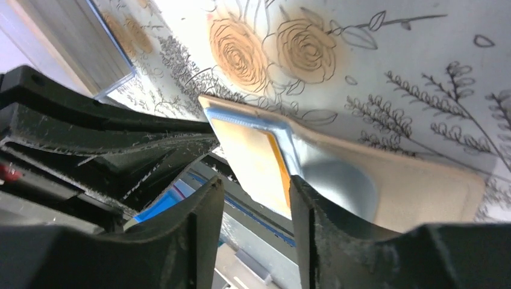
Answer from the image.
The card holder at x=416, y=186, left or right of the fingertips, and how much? In the left-right direction, the card holder at x=416, y=186 is displaced from the claw by 6.2 cm to the right.
